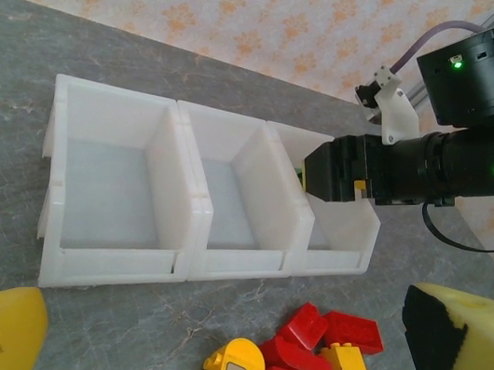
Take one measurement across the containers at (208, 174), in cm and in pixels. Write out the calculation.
True span ~ 18.5 cm
Opposite edges: (208, 107), (208, 280)
Span in the image = 280 - 107 = 173 px
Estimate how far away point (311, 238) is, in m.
0.478
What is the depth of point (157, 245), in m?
0.361
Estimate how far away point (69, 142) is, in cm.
38.6
